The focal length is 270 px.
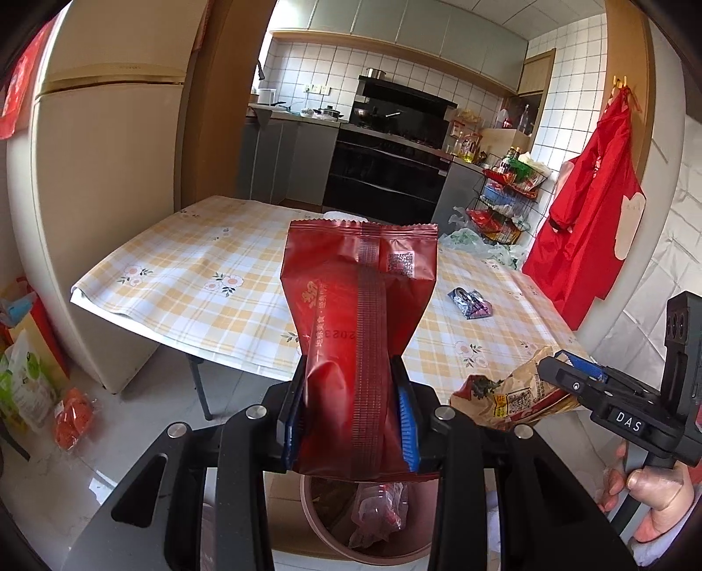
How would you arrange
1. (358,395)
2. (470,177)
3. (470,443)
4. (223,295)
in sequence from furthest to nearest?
(470,177) > (223,295) > (358,395) > (470,443)

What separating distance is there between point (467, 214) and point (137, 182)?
5.843 ft

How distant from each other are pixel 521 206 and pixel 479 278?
108.1cm

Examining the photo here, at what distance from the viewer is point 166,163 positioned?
0.58 metres

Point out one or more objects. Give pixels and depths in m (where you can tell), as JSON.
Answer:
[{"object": "pink round bin", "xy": [309, 501], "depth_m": 0.272}, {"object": "wire rack", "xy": [504, 197]}, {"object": "red apron", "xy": [583, 219]}, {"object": "dark red snack bag", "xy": [360, 272], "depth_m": 0.112}]

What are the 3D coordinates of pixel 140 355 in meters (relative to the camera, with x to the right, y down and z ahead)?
(-0.676, 0.206, 0.664)

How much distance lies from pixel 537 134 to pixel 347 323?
2.10m

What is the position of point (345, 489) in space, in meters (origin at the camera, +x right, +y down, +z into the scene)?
(-0.007, 0.408, 0.448)

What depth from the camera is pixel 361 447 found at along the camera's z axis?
0.08 metres

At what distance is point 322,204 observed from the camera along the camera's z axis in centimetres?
214.0

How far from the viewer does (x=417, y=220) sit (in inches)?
84.23

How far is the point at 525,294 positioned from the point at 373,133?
1634 millimetres

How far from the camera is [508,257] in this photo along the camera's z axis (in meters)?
1.35

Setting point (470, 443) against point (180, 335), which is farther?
point (180, 335)

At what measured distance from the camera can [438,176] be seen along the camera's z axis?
190.2 centimetres

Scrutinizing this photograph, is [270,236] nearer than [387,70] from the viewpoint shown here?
Yes

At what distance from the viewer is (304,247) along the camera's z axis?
0.402ft

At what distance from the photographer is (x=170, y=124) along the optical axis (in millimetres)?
520
